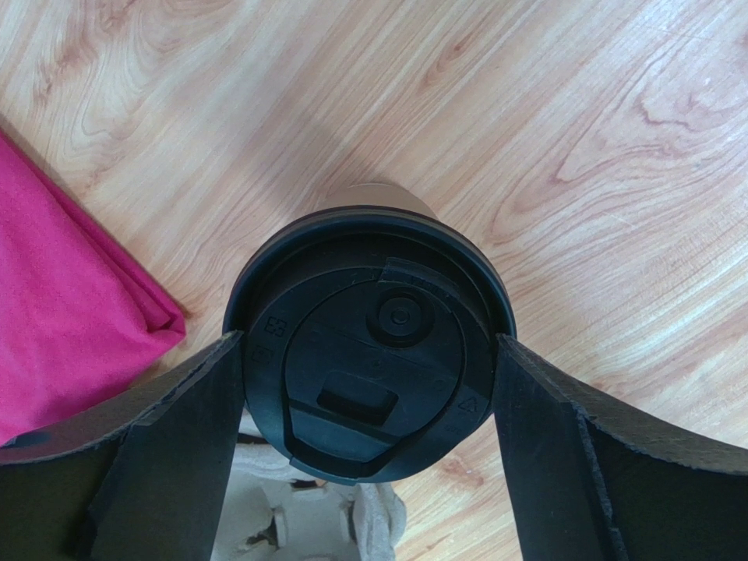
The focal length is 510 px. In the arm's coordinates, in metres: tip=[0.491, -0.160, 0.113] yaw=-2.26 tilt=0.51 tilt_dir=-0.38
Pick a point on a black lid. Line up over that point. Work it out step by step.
Black lid: at (371, 344)
Where the gripper would land: (370, 349)
Offset right in the picture ≈ 0.002 m
Offset up in the picture ≈ 0.007 m
Picture right, in the arm's axes = (cos(yaw), sin(yaw)) = (cos(-2.26), sin(-2.26)) = (-0.636, -0.772)
Picture up, in the arm's axes = (-sin(yaw), cos(yaw)) = (0.772, -0.636)
Move = offset right · picture right + offset up · picture up = 0.002 · (-0.636, -0.772) + 0.007 · (0.772, -0.636) = (0.004, -0.006) m
New position = tip + move = (0.491, -0.160) + (0.004, -0.006) = (0.495, -0.166) m
Length of the move = √(0.004² + (-0.006)²) = 0.007 m
Lined up before the move (within 0.02 m)? 0.007 < 0.02, so yes
